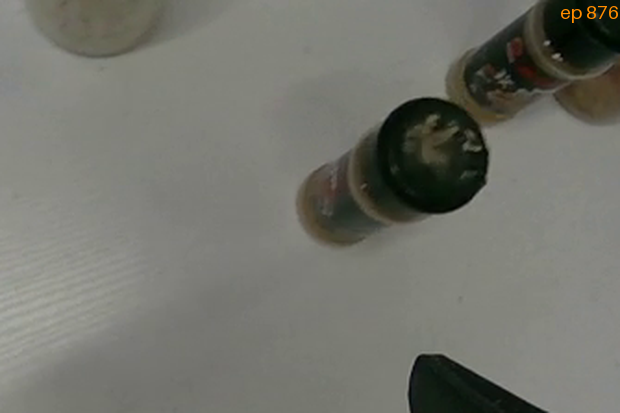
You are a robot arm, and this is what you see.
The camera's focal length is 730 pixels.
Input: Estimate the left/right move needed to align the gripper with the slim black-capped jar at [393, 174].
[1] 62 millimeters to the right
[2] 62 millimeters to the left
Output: 1
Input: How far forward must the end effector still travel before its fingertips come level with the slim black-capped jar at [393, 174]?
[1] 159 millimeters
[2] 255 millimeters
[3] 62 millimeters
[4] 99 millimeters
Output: 4
